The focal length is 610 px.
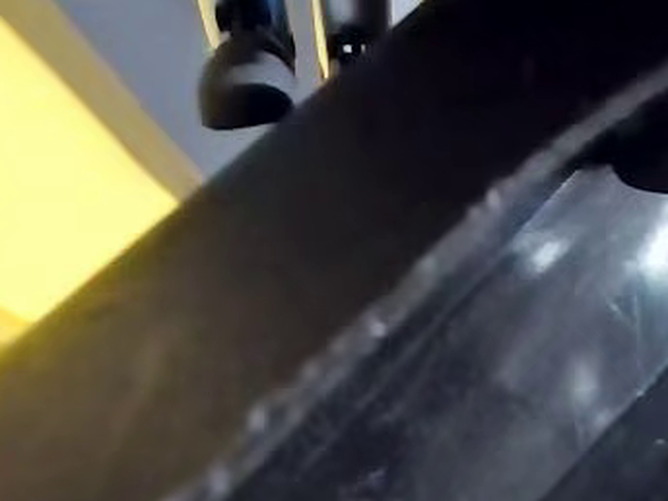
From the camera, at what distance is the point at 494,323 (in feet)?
0.52

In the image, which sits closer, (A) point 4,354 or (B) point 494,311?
(A) point 4,354

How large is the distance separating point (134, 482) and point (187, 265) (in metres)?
0.02

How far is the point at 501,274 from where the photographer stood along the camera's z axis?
0.421ft

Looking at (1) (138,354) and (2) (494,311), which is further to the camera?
(2) (494,311)

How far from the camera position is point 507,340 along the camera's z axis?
16.3 cm

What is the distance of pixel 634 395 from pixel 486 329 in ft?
0.14

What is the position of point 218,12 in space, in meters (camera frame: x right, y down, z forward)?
(-0.022, -0.046, 0.117)

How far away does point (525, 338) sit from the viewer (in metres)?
0.16

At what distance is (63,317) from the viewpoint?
0.227 feet

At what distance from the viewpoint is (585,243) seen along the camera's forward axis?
131mm

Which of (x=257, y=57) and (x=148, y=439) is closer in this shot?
(x=148, y=439)

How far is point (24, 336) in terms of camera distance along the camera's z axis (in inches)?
2.78

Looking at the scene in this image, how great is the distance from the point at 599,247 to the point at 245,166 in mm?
91

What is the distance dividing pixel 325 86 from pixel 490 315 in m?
0.10

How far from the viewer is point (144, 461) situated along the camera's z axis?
0.180 feet

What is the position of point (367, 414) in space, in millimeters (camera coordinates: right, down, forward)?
(9, 41, 156)

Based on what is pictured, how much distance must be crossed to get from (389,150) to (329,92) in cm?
1.4

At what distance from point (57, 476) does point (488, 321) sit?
4.61 inches

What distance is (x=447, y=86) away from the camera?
64 millimetres

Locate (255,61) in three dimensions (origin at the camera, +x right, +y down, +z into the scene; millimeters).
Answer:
(-15, -37, 119)
